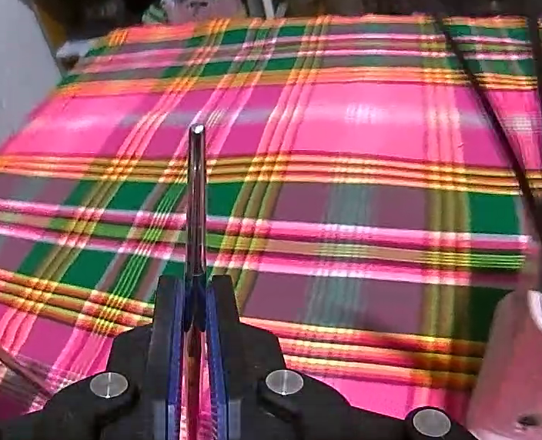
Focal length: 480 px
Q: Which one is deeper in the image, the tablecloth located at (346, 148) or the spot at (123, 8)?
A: The spot at (123, 8) lies farther out.
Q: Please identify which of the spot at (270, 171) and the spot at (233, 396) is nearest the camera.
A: It looks like the spot at (233, 396) is nearer.
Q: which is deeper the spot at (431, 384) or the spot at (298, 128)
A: The spot at (298, 128), it's more distant.
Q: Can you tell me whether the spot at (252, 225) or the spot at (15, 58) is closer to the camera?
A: That would be the spot at (252, 225).
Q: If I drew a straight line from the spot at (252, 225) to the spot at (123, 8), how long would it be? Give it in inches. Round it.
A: Close to 50 inches.
